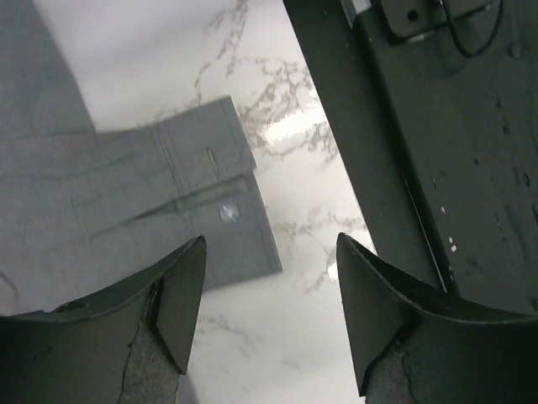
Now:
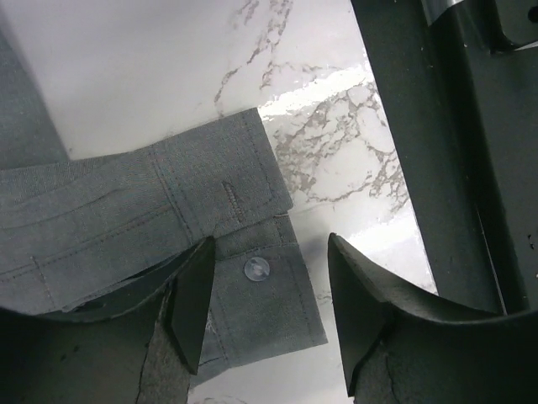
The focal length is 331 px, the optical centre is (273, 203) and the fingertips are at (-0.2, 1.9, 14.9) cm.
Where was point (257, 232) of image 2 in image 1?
[229, 183]
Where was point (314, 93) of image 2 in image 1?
[264, 77]
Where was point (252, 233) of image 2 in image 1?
[226, 185]
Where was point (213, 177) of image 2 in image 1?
[199, 145]
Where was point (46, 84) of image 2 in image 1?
[82, 79]
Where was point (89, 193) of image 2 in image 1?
[112, 155]
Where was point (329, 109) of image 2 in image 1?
[275, 88]
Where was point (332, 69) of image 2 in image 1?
[276, 59]
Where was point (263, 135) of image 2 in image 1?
[234, 114]
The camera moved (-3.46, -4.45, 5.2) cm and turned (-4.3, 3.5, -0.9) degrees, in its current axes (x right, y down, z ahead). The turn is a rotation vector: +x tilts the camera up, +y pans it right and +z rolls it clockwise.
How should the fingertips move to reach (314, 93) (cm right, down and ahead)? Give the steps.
Same point in image 1: (264, 77)
Lens distortion: small
Corrected for the turn = (264, 77) rotated by (4.3, -3.5, 0.9) degrees = (245, 47)
Disparity in x = 245 - 314 = -69 px
Pixels from centre = 245 - 273 = -28 px
Depth = (focal length * move right - pixels from centre * move ahead) / disparity = (331 * (-3.46) - (-28) * 5.2) / (-69) = (-1145.26 - (-145.6)) / (-69) = -999.66 / (-69) = 14.5 cm
Right of the camera = (x - centre x) * depth / focal length = (314 - 273) * 14.5 / 331 = 1.8 cm
Down from the camera = (y - centre y) * depth / focal length = (93 - 203) * 14.5 / 331 = -4.8 cm
From the fingertips = (right, down, depth) - fingertips = (1.8, -4.8, 14.5) - (-0.2, 1.9, 14.9) = (2.0, -6.7, -0.4) cm
Would closing now pinch that exact spot? no
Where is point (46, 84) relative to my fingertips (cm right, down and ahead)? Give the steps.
Same point in image 1: (82, 79)
Lens distortion: small
Corrected for the turn = (82, 79) rotated by (4.3, -3.5, 0.9) degrees = (49, 41)
Disparity in y = 41 - 84 = -43 px
Pixels from centre = 41 - 203 = -162 px
Depth = (focal length * move down - pixels from centre * move ahead) / disparity = (331 * (-4.45) - (-162) * 5.2) / (-43) = (-1472.95 - (-842.4)) / (-43) = -630.55 / (-43) = 14.7 cm
Right of the camera ≈ -10.3 cm
Down from the camera ≈ -5.3 cm
From the fingertips = (right, down, depth) - fingertips = (-10.3, -5.3, 14.7) - (-0.2, 1.9, 14.9) = (-10.1, -7.2, -0.2) cm
Would closing now pinch that exact spot? no
